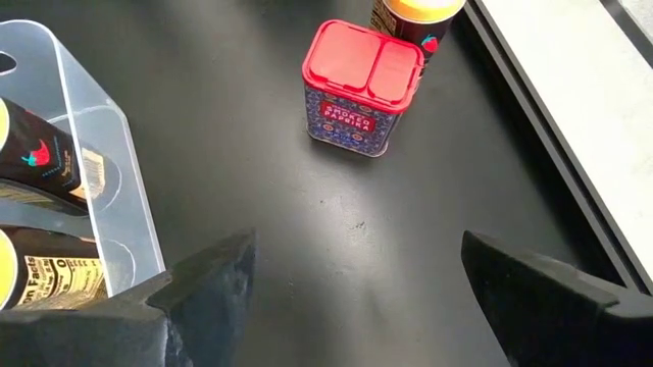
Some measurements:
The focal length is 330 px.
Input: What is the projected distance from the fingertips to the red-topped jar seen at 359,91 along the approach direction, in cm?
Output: 9.9 cm
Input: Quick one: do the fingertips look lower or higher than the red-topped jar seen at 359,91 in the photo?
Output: lower
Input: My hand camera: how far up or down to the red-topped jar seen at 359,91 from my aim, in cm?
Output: 4.0 cm up
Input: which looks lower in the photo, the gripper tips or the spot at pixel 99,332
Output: the spot at pixel 99,332
